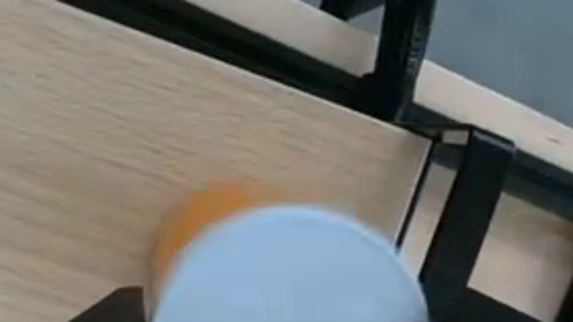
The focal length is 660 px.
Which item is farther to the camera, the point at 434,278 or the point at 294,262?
the point at 434,278

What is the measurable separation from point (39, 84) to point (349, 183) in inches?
3.12

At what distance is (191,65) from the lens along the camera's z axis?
158 millimetres

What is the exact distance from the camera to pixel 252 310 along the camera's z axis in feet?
0.307

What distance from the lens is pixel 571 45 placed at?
116.1cm

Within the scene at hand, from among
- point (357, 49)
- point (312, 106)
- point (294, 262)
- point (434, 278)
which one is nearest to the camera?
point (294, 262)

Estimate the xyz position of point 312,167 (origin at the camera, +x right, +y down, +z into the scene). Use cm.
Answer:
(0.6, 0.2, 16.6)

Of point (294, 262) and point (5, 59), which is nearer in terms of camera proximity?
point (294, 262)

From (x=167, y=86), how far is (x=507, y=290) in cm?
25.4

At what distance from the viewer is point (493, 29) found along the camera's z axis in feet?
3.627

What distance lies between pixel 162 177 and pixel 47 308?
43 millimetres

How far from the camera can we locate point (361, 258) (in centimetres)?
9.5

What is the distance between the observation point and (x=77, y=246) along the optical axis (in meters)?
0.156

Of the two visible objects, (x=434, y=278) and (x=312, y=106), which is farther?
(x=312, y=106)

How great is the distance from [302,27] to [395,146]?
0.125 m

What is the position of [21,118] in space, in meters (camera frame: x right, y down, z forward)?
(-0.062, -0.010, 0.151)

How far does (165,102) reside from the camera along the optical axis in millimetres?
157

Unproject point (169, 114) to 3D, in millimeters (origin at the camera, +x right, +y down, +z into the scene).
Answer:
(-28, -11, 158)

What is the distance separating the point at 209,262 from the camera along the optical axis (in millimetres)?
92

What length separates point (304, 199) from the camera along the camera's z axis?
0.166 meters

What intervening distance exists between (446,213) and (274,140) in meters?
0.045

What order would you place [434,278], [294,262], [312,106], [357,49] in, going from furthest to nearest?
[357,49]
[312,106]
[434,278]
[294,262]
